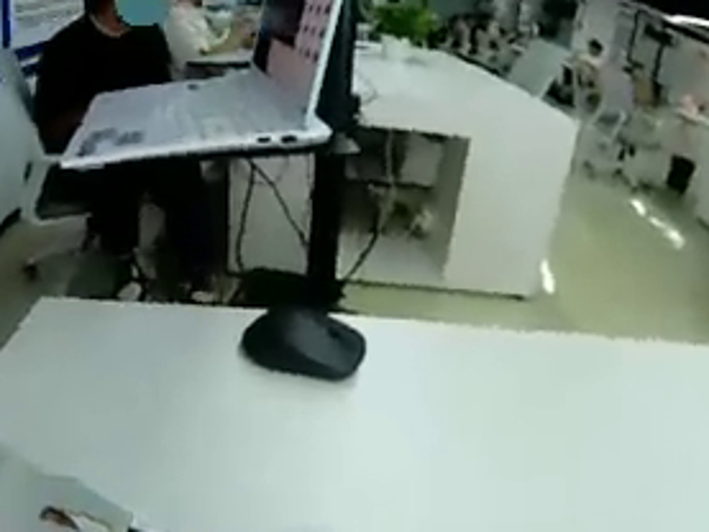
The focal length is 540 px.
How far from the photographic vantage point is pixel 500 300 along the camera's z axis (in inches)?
86.01

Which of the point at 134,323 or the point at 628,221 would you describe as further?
the point at 628,221

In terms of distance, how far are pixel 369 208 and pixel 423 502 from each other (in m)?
2.355

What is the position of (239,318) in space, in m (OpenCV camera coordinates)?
(-0.103, 0.047, 0.479)

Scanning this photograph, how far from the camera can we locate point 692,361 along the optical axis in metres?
0.508

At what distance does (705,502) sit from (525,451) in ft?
0.540

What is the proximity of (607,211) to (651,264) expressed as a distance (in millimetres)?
785

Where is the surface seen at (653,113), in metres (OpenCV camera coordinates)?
(2.669, -1.415, 4.182)

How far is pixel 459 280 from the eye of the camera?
210.8 cm

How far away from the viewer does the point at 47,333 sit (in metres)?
0.422

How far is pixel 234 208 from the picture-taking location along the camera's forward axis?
1.767 metres

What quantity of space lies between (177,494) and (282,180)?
1.473 metres

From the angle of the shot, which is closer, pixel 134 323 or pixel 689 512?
pixel 689 512

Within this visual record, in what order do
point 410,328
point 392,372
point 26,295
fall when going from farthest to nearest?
point 26,295 → point 410,328 → point 392,372

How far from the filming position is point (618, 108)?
13.911 ft

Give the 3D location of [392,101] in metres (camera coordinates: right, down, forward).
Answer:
(0.135, -0.552, 1.755)

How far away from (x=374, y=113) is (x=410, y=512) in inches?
62.98

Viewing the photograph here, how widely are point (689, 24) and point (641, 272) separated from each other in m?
3.575

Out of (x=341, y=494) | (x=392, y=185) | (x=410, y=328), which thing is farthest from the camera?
(x=392, y=185)

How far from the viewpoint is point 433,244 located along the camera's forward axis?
2.221 m

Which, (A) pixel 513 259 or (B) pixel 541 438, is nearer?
(B) pixel 541 438

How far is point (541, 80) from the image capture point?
2.301 meters

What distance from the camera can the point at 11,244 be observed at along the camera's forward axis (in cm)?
211.5
